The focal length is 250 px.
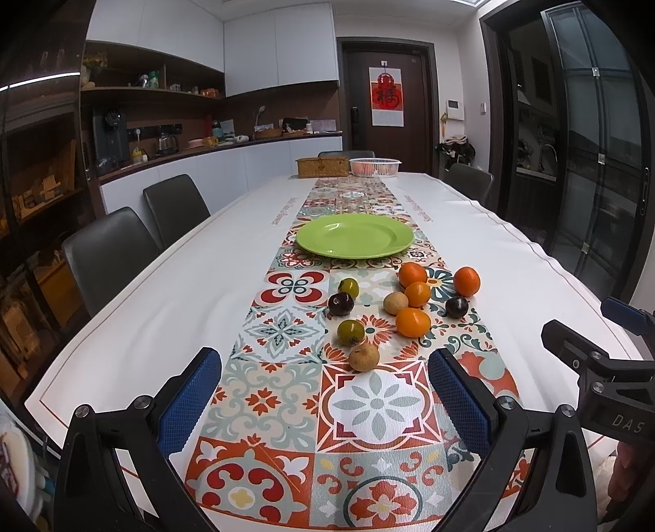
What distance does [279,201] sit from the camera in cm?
79.7

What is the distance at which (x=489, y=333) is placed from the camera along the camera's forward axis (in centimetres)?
24.1

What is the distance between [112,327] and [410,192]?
924 millimetres

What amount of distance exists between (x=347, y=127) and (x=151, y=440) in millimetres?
2563

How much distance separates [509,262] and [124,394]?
612mm

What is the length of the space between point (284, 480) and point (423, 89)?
9.647ft

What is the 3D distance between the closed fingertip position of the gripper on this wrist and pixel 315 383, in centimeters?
10.3

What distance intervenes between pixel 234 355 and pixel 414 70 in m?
2.91

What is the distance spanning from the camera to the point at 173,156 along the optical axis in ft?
3.57

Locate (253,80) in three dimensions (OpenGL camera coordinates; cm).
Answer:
(-61.3, 170.9, -161.1)

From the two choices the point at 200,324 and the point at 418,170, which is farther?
the point at 418,170

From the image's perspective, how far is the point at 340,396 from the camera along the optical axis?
0.655 ft

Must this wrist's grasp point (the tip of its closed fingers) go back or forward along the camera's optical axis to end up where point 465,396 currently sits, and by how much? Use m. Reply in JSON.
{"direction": "back", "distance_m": 0.061}

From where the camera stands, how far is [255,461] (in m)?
0.15

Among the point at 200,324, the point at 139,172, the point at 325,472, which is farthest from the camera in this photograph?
the point at 139,172

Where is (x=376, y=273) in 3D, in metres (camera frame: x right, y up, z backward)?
(0.076, 0.006, -0.367)

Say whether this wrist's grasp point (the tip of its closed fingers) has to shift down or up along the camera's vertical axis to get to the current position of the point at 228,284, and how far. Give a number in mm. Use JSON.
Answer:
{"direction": "up", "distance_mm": 25}

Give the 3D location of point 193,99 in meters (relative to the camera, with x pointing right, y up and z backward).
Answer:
(-1.071, 1.464, -1.464)

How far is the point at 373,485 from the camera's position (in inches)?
5.04

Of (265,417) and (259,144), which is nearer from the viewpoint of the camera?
(265,417)

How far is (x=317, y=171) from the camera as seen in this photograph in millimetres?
1170

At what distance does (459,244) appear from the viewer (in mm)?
443

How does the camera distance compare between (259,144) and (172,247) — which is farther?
(259,144)

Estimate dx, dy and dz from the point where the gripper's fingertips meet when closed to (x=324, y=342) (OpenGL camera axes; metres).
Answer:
(0.000, -0.033, -0.126)

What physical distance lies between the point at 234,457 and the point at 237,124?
8.764 ft

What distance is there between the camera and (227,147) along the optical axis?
169.8 centimetres

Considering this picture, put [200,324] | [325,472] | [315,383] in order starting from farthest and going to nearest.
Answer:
1. [200,324]
2. [315,383]
3. [325,472]
